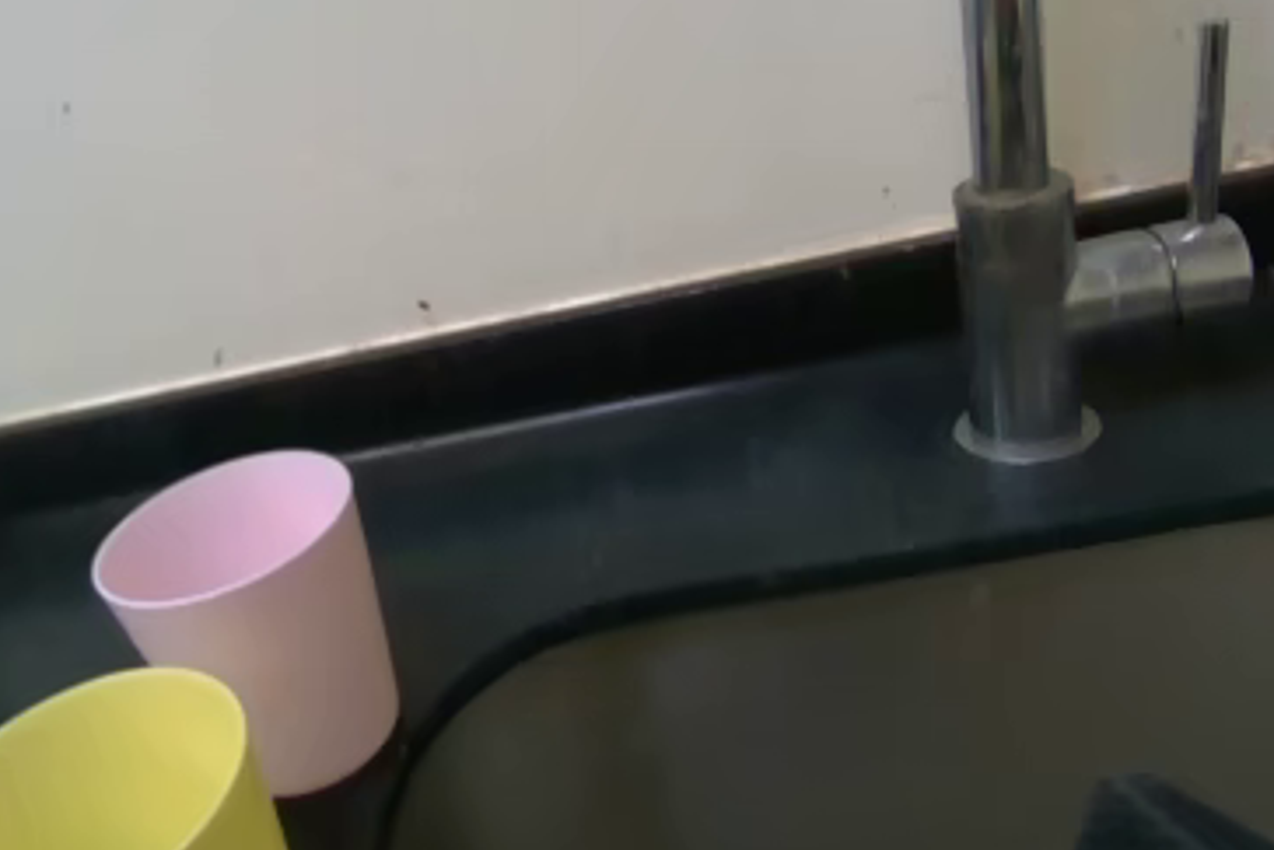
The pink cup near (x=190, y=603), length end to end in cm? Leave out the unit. 9.9
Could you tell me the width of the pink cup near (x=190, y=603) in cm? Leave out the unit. 6.4
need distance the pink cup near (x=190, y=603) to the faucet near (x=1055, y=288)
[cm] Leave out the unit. 28.0
